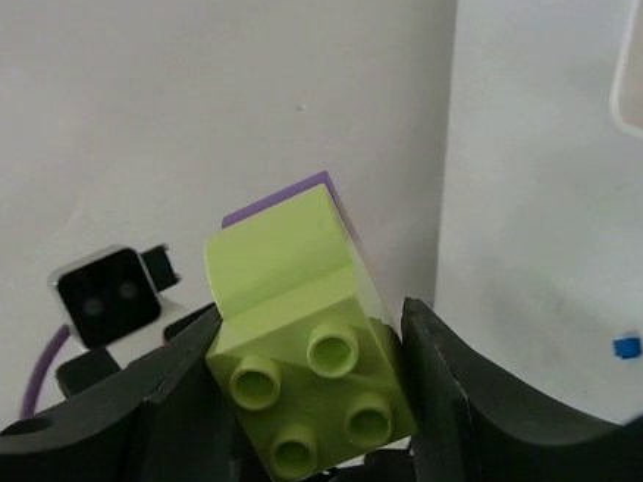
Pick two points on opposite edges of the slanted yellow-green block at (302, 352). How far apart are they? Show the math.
Real size ≈ 5.6 cm
Endpoints: (246, 219), (348, 459)
Apparent size = sqrt((348 - 246)^2 + (459 - 219)^2) = 261 px
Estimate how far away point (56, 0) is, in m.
0.627
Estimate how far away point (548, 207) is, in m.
0.433
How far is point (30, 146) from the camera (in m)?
0.659
